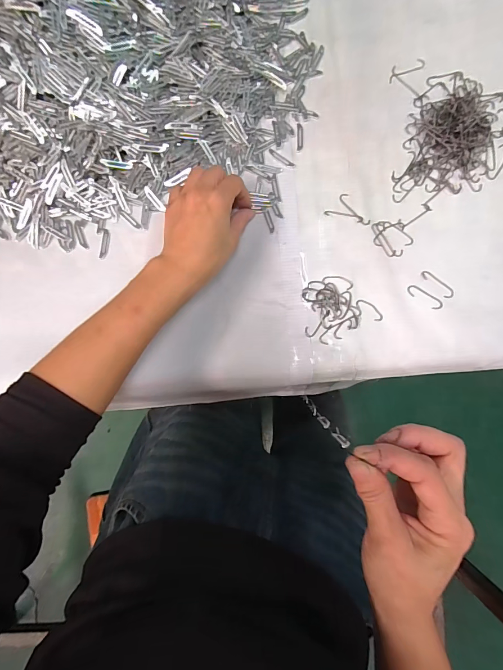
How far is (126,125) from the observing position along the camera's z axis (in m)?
0.345

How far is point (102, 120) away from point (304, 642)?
534mm

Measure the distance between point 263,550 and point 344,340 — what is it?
227mm

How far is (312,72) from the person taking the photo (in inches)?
14.93

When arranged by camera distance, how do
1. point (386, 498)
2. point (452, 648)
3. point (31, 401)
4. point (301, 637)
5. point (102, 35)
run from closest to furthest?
point (386, 498), point (31, 401), point (301, 637), point (102, 35), point (452, 648)

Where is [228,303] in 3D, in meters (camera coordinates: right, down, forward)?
(-0.025, -0.034, 0.363)

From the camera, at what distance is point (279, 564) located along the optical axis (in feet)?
1.075

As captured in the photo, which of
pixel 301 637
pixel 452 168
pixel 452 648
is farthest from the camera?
pixel 452 648

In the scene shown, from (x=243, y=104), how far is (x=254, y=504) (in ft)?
1.421

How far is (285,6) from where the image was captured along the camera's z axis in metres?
0.377

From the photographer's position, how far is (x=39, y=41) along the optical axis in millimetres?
323

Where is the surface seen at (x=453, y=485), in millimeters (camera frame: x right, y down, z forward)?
(130, 97, 216)

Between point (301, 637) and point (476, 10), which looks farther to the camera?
point (476, 10)

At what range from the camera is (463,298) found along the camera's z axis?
0.371 metres

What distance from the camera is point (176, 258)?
0.302 meters

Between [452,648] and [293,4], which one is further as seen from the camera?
[452,648]

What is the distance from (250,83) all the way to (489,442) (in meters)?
1.400

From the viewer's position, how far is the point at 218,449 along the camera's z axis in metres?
0.415

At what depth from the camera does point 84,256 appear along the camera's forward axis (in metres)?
0.363

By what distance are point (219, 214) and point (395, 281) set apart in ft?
0.674

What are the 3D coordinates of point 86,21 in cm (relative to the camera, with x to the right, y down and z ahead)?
(-16.0, -30.6, 32.7)

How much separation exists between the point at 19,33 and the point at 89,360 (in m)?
0.327

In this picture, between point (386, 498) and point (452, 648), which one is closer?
point (386, 498)
